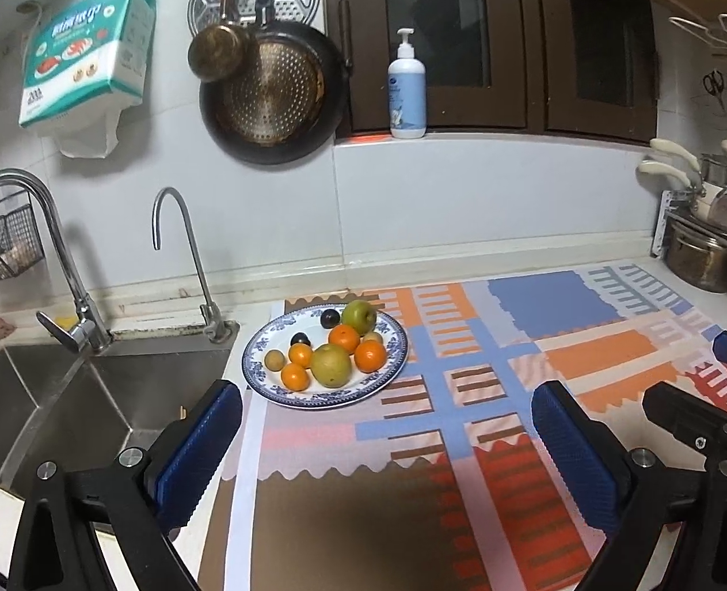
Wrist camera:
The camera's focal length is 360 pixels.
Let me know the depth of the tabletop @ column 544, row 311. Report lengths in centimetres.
around 50.5 centimetres
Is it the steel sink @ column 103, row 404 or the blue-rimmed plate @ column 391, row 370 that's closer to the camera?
the blue-rimmed plate
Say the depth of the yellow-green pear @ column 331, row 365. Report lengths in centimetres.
around 39.1 centimetres
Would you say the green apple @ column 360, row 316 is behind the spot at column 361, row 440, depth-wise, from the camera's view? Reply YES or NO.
YES
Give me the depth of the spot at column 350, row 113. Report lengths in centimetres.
around 55.3 centimetres
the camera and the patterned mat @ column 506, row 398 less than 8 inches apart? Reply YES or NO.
NO
